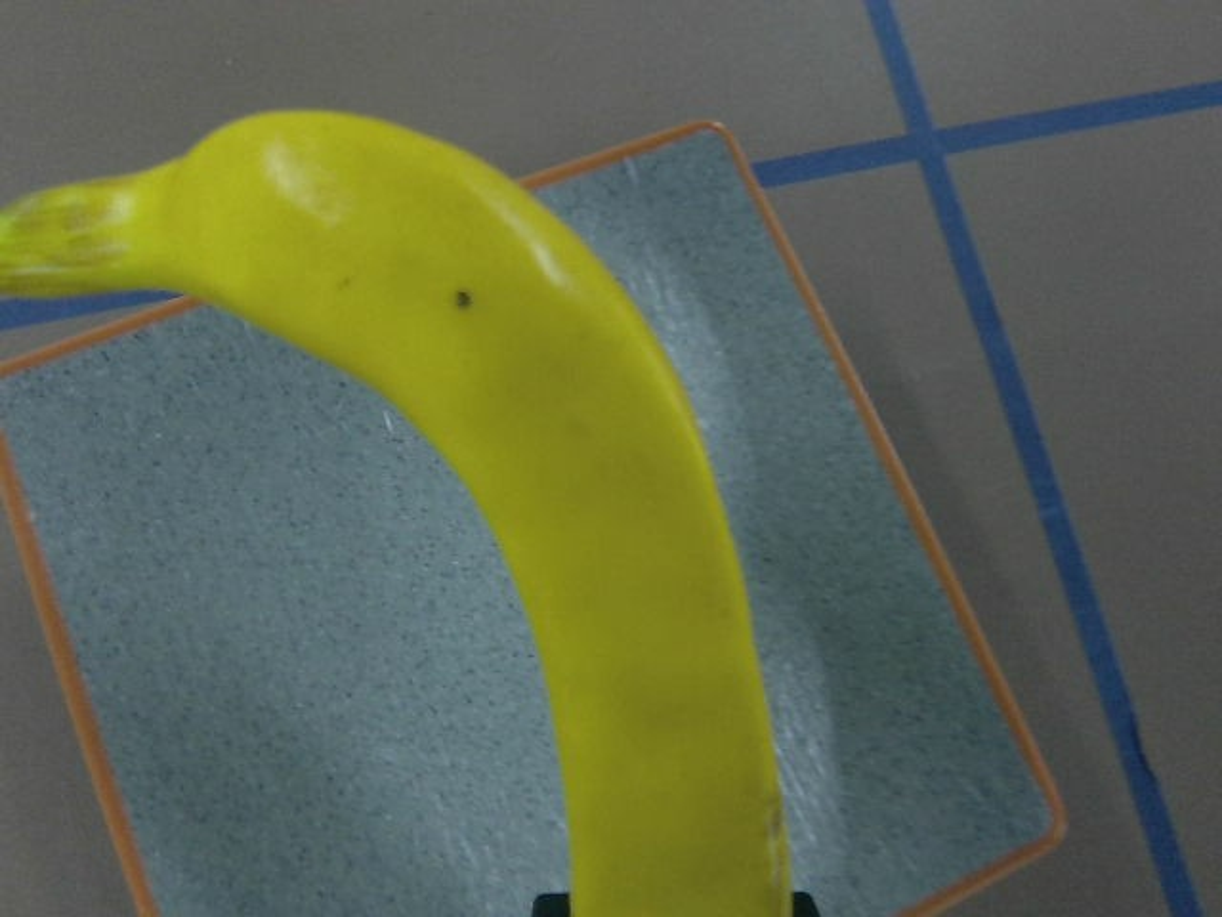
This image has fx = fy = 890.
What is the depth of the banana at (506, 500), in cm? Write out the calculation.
Real size ~ 13.4 cm
Opposite edges: (187, 152), (780, 798)
Size in the image = sqrt((780 - 187)**2 + (798 - 152)**2) = 877 px
Distance from the camera = focal length * real size / size in the image = 890 * 13.4 / 877 = 13.6 cm
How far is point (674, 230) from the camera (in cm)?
28.1
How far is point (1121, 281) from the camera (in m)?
0.294
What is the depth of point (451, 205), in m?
0.126
